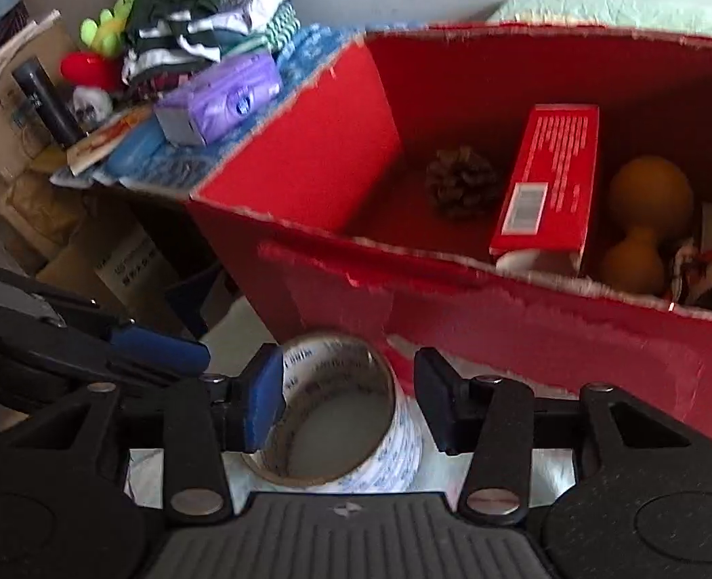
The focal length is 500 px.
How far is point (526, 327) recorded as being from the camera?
16.7 centimetres

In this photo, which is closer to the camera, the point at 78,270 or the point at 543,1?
the point at 543,1

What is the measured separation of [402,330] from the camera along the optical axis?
20.3cm

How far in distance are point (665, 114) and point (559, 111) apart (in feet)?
0.21

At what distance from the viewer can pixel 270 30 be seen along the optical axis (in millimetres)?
659

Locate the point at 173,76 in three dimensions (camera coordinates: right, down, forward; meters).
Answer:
(-0.260, -0.297, 0.642)

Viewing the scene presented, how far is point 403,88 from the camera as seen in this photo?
1.079 ft

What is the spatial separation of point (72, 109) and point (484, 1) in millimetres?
778

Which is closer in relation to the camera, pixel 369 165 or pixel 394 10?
pixel 369 165

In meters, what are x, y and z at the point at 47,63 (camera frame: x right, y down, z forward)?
(-0.656, -0.460, 0.849)

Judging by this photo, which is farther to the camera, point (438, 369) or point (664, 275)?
point (664, 275)

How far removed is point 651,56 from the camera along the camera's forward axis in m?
0.22

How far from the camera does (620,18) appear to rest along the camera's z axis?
477 millimetres

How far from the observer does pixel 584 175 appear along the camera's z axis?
0.23 meters

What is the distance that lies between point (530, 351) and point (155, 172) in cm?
53.2

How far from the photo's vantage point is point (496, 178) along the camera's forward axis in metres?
0.33

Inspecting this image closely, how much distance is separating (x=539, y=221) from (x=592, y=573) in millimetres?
194

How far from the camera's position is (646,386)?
153mm

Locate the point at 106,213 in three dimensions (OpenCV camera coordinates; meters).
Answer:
(-0.593, -0.168, 1.095)

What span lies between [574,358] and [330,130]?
213 millimetres

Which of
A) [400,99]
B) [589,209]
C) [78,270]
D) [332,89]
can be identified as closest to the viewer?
[589,209]

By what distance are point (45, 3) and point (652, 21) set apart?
1.66 metres

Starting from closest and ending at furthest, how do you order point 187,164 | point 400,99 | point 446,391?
point 446,391
point 400,99
point 187,164
